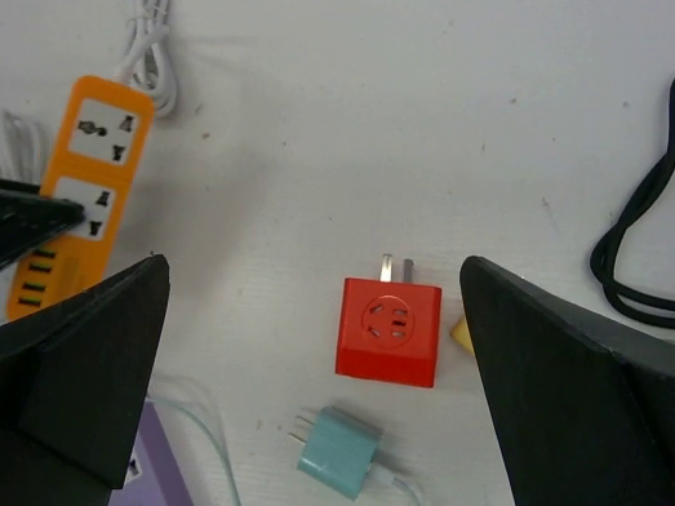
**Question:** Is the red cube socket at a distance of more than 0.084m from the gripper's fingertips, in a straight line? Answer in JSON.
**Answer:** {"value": true}

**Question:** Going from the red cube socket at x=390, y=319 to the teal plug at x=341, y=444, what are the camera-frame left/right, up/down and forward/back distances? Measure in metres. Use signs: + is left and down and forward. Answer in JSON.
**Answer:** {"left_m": 0.028, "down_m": 0.084, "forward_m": 0.019}

